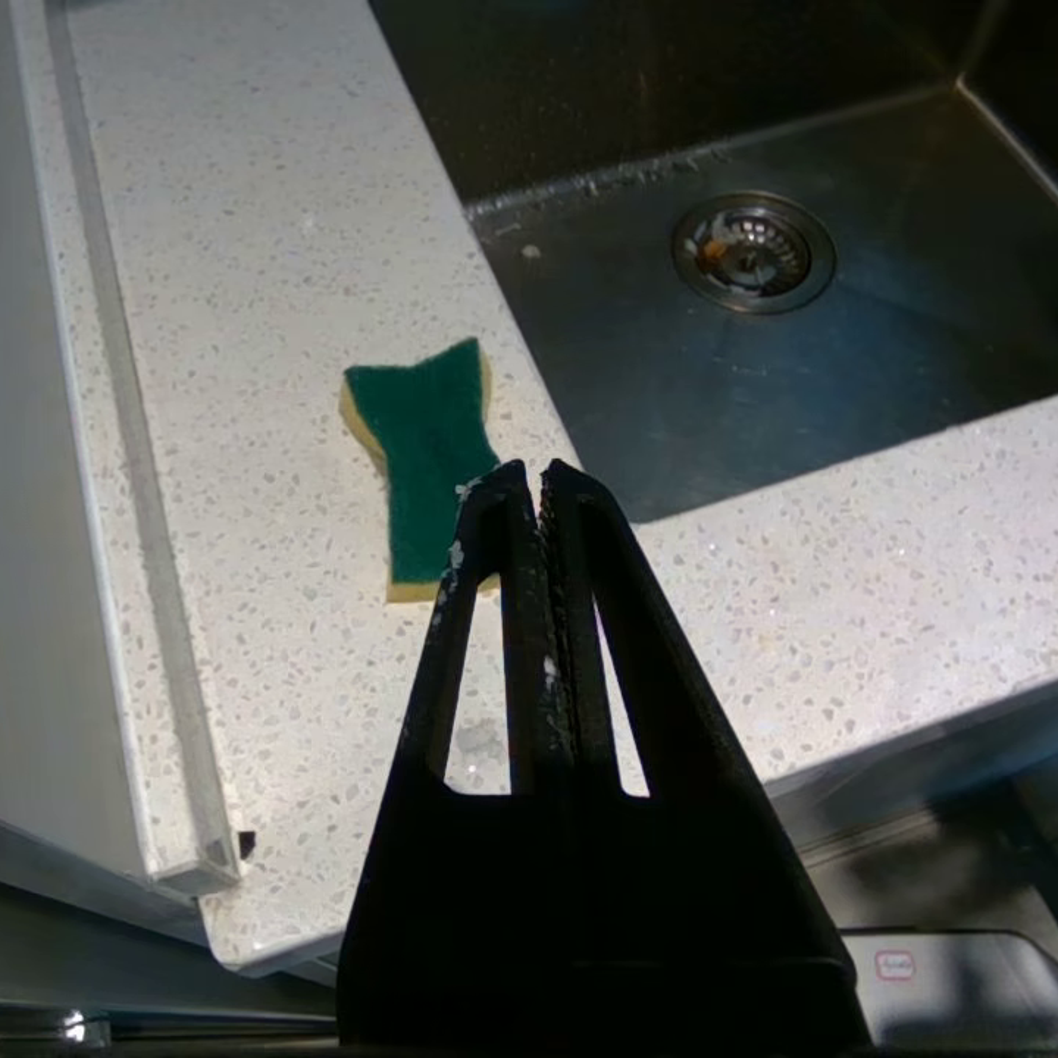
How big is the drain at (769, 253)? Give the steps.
Physical span ≈ 9.4 cm
Endpoints: (673, 253), (835, 253)
Span in the image = 835 - 673 = 162 px
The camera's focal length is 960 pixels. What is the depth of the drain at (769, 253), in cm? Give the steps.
Depth = focal length × physical span / span in the image = 960 × 9.4 / 162 = 55.7 cm
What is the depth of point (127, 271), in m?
0.42
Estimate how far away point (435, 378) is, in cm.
36.0
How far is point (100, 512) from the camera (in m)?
0.31
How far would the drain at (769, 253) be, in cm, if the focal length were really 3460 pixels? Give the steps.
Depth = focal length × physical span / span in the image = 3460 × 9.4 / 162 = 200.8 cm
